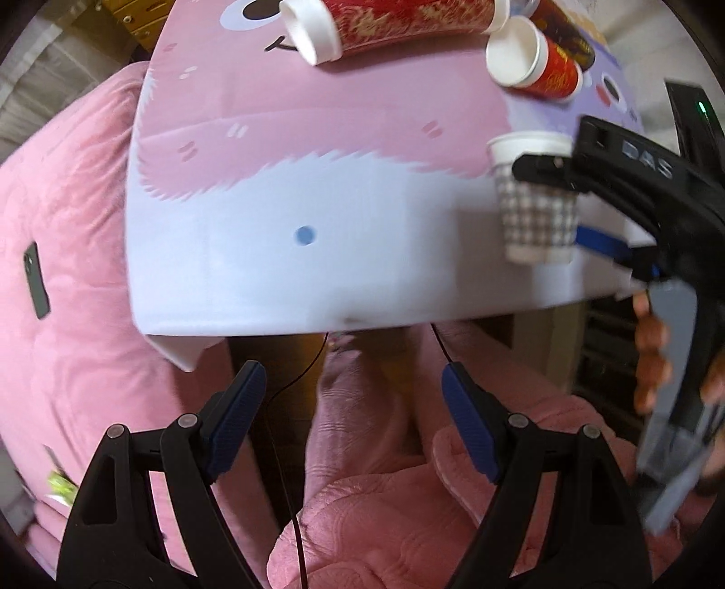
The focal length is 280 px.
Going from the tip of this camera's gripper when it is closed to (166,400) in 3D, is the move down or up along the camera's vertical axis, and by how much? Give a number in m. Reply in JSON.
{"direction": "down", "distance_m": 0.194}

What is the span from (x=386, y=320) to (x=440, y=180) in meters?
0.137

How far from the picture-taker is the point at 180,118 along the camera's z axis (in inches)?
8.01

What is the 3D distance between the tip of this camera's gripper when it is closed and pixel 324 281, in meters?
0.117

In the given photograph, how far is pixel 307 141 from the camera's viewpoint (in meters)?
0.220

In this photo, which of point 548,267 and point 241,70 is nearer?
point 241,70

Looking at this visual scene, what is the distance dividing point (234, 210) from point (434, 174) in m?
0.182

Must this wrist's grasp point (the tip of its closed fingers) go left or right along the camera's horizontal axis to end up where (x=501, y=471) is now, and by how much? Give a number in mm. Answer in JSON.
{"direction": "right", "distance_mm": 42}

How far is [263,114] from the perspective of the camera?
21.3 centimetres

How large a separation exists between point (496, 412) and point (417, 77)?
0.290m

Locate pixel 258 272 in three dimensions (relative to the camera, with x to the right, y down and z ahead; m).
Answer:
(-0.084, -0.013, 0.231)

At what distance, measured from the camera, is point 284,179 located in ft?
0.731

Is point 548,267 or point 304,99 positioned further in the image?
point 548,267

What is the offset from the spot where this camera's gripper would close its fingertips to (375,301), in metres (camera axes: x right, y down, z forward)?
(0.017, -0.022, 0.112)

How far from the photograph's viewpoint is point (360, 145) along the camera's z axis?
225 millimetres

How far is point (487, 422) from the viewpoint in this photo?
0.077m

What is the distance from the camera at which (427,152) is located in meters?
0.230

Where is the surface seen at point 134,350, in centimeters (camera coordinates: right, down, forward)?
(-41.8, 12.0, 39.2)

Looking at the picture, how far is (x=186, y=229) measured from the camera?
22.0 centimetres

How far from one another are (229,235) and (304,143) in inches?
4.10

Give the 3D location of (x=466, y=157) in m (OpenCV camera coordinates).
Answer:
(0.106, -0.124, 0.234)

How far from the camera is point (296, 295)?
0.236 m

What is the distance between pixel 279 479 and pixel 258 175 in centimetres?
117.6

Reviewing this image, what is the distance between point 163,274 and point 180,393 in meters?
0.380
